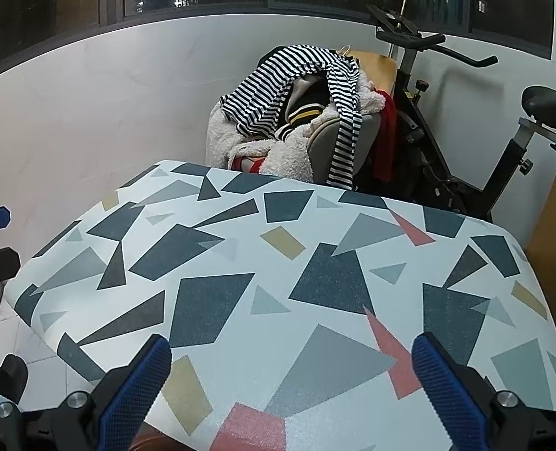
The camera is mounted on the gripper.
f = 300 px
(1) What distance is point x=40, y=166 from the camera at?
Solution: 982 mm
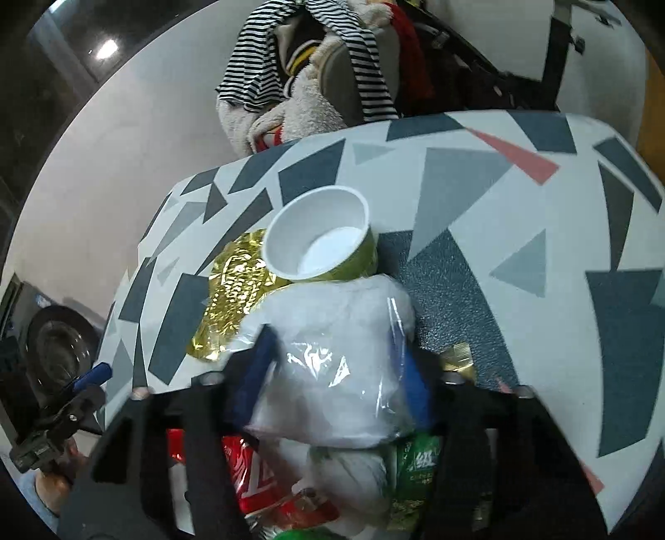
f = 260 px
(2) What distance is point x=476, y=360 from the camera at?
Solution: 137 mm
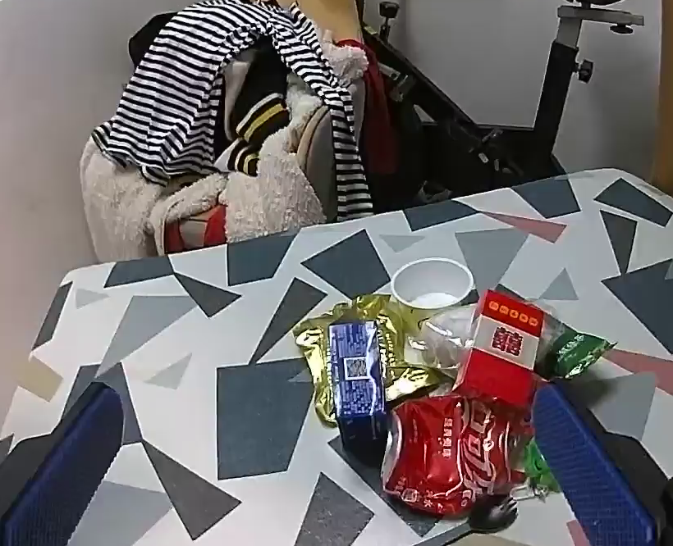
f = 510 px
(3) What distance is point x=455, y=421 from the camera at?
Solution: 389 mm
